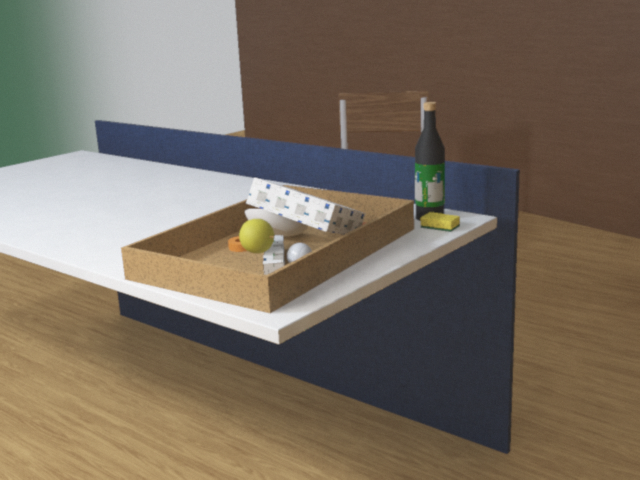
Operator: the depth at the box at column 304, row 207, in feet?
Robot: 5.7 feet
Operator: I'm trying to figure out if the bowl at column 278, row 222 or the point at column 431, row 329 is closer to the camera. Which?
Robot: the bowl at column 278, row 222
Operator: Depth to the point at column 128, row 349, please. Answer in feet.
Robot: 10.4 feet
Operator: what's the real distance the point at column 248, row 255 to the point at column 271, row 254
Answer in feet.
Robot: 0.4 feet
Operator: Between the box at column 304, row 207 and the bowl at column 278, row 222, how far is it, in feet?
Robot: 0.5 feet
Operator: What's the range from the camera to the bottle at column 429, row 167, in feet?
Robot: 6.6 feet
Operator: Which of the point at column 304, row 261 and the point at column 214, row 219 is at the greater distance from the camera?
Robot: the point at column 214, row 219
